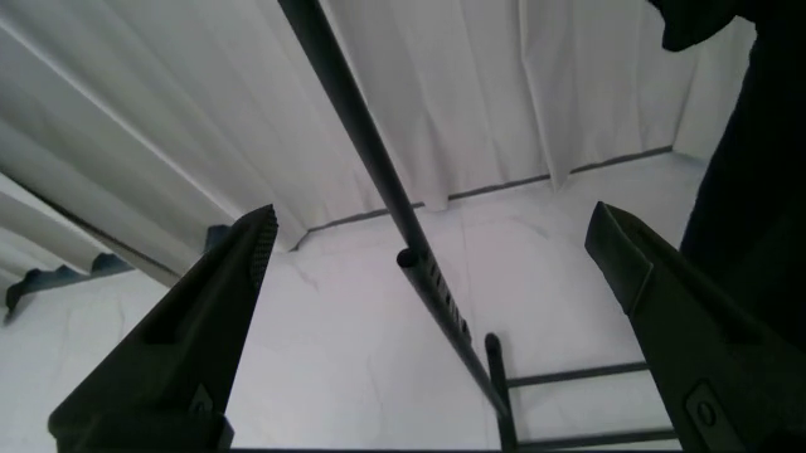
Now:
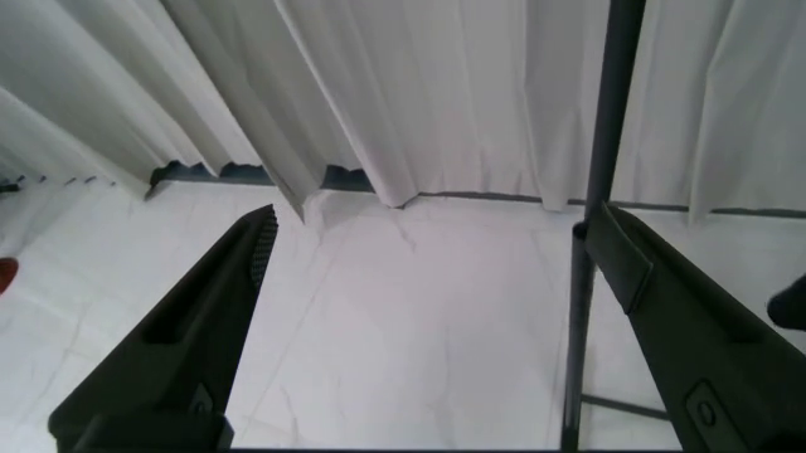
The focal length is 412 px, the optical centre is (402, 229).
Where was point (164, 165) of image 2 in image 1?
[20, 279]
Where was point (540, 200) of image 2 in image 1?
[423, 204]
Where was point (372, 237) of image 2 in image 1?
[272, 288]
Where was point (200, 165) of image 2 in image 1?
[64, 267]
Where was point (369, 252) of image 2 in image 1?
[273, 305]
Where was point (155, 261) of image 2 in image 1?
[34, 391]
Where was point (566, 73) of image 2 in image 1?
[401, 83]
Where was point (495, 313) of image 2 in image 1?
[410, 328]
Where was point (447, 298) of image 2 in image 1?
[361, 328]
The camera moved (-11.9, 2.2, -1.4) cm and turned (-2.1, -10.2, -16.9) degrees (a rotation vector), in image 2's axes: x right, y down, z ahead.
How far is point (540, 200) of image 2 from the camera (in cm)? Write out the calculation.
Same point in image 1: (423, 204)
Lens distortion: small
With the camera's turn undone = (423, 204) rotated by (2.1, 10.2, 16.9) degrees = (506, 206)
Disparity in x = 506 − 540 = -34 px
Pixels from centre = 506 − 402 = 104 px
Depth = (focal length × move right − pixels from centre × move ahead) / disparity = (412 × (-11.9) − 104 × (-1.4)) / (-34) = (-4902.8 − (-145.6)) / (-34) = -4757.2 / (-34) = 139.9 cm
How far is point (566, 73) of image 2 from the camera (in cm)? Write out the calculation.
Same point in image 1: (401, 83)
Lens distortion: small
With the camera's turn undone = (401, 83) rotated by (2.1, 10.2, 16.9) degrees = (521, 79)
Disparity in x = 521 − 566 = -45 px
Pixels from centre = 521 − 402 = 119 px
Depth = (focal length × move right − pixels from centre × move ahead) / disparity = (412 × (-11.9) − 119 × (-1.4)) / (-45) = (-4902.8 − (-166.6)) / (-45) = -4736.2 / (-45) = 105.2 cm
